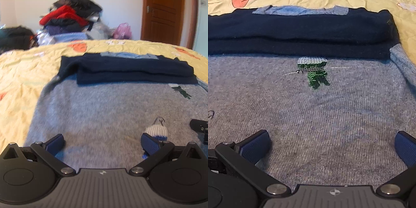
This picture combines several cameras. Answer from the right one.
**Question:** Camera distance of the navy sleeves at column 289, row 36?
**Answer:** The depth is 252 mm.

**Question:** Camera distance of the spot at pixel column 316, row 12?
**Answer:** The depth is 331 mm.

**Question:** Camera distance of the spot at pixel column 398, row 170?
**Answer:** The depth is 121 mm.

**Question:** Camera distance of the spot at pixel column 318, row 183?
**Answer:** The depth is 122 mm.

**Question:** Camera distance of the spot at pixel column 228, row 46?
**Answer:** The depth is 249 mm.

